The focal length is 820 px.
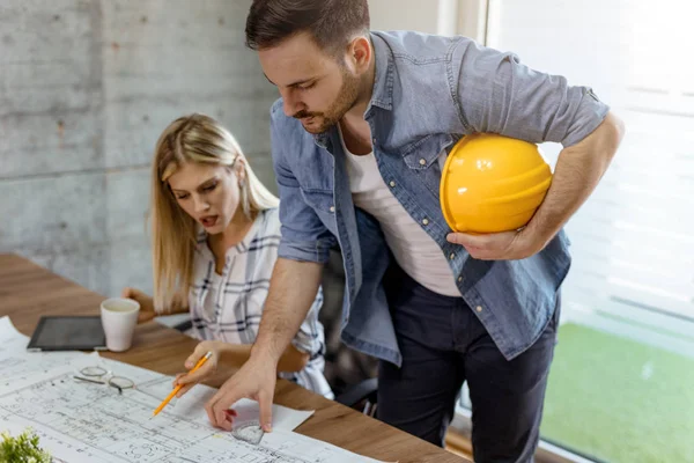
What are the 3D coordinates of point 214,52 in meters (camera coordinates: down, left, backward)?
(-0.70, 0.52, -3.22)

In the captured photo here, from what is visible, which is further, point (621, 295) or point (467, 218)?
point (621, 295)

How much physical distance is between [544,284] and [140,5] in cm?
190

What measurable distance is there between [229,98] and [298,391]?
187 cm

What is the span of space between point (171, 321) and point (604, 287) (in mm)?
1590

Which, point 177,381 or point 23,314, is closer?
point 177,381

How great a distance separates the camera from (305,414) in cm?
158

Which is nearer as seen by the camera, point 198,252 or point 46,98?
point 198,252

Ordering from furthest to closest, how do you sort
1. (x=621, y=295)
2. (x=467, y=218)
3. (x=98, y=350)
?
(x=621, y=295) → (x=98, y=350) → (x=467, y=218)

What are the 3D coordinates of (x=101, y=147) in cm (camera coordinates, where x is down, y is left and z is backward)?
(-31, 90, -302)

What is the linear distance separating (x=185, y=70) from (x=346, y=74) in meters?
1.79

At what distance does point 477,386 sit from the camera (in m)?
1.91

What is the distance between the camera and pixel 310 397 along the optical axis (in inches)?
65.5

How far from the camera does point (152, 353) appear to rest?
1.88m

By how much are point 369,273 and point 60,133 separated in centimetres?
153

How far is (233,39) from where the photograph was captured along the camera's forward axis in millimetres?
3260

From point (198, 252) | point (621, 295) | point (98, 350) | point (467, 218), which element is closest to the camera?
point (467, 218)

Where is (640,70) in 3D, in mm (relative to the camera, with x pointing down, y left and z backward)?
(-486, -883, -2471)

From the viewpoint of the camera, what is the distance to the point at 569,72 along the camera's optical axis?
2.66m

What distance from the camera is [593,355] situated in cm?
304

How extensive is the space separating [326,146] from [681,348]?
1.51 meters

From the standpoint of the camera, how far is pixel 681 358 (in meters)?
2.60

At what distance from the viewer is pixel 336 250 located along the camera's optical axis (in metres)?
2.04
